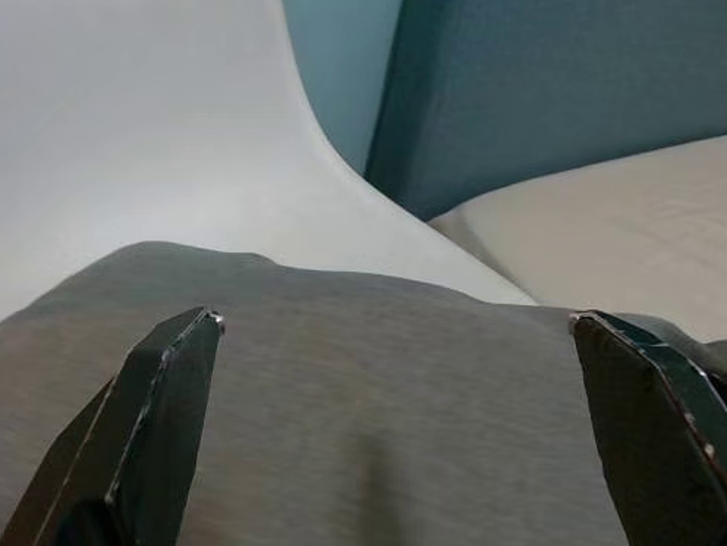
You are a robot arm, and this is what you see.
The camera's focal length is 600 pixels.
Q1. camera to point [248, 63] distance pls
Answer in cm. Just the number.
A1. 44.7

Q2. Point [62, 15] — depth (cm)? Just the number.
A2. 35.2

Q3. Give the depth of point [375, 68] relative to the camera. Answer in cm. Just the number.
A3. 57.4

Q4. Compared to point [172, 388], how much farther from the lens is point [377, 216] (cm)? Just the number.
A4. 41.6

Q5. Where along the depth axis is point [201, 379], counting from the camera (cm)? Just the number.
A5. 10.5

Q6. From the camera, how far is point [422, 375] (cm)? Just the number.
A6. 23.2

